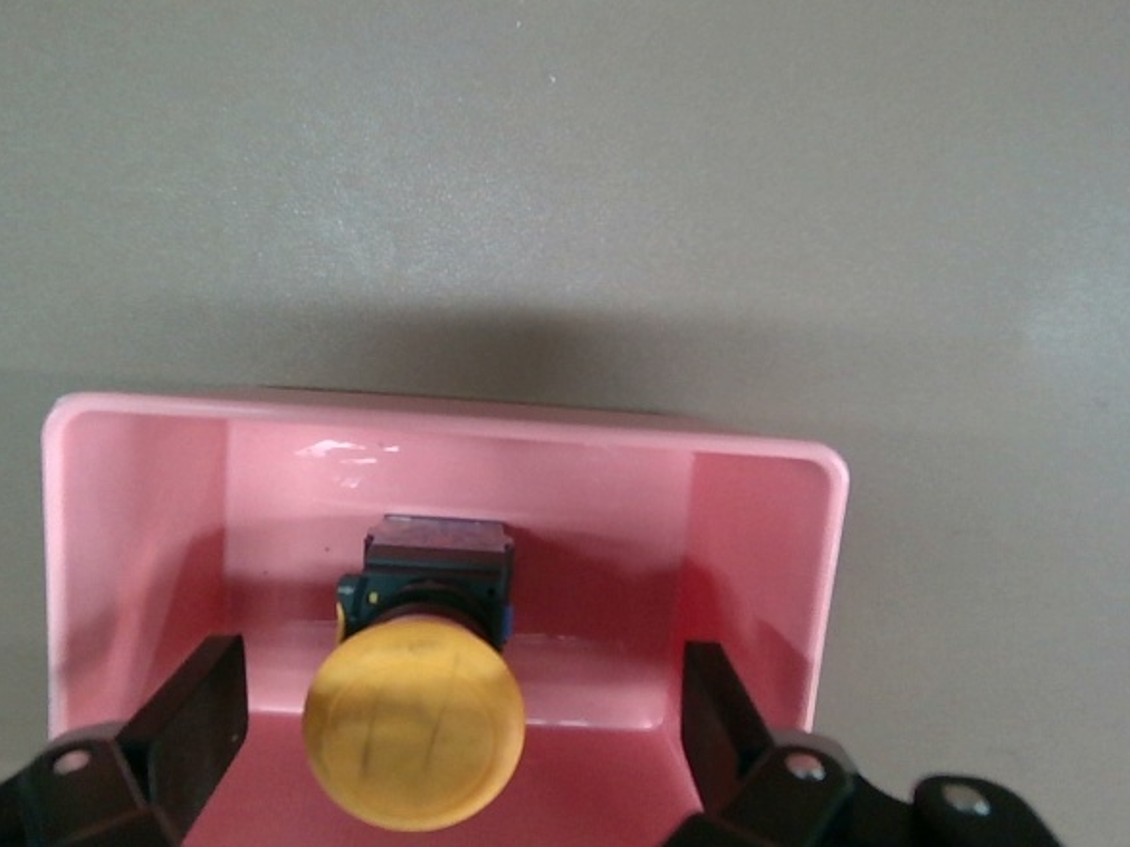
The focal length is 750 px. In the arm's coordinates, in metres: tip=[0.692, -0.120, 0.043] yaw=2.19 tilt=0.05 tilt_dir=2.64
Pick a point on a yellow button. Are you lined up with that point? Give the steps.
Yellow button: pixel (416, 723)
Spot straight below the gripper: (470, 659)
Gap right in the image ≈ -0.010 m
Gap up in the image ≈ 0.006 m (measured in the arm's xy plane; from this camera angle, the point appears below the landing spot)
Image right, in the arm's axes = (cos(yaw), sin(yaw)) = (cos(2.19), sin(2.19)) = (-0.580, 0.814)
Image up, in the arm's axes = (-sin(yaw), cos(yaw)) = (-0.814, -0.580)
Move = gap right × image right + gap up × image up = -0.010 × (-0.580, 0.814) + 0.006 × (-0.814, -0.580) = (0.001, -0.012) m
Goal = tip + move = (0.692, -0.120) + (0.001, -0.012) = (0.693, -0.132) m
Length of the move = √(0.001² + (-0.012)²) = 0.012 m
Lined up (within 0.02 m)? 0.012 < 0.02, so yes
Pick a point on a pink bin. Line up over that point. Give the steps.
Pink bin: pixel (441, 417)
Spot straight below the gripper: (470, 659)
Gap right in the image ≈ -0.005 m
Gap up in the image ≈ 0.056 m
Image right, in the arm's axes = (cos(yaw), sin(yaw)) = (cos(2.19), sin(2.19)) = (-0.580, 0.814)
Image up, in the arm's axes = (-sin(yaw), cos(yaw)) = (-0.814, -0.580)
Move = gap right × image right + gap up × image up = -0.005 × (-0.580, 0.814) + 0.056 × (-0.814, -0.580) = (-0.043, -0.037) m
Goal = tip + move = (0.692, -0.120) + (-0.043, -0.037) = (0.649, -0.157) m
Length of the move = √((-0.043)² + (-0.037)²) = 0.057 m
Lined up already (within 0.02 m)? 0.057 ≥ 0.02, so no
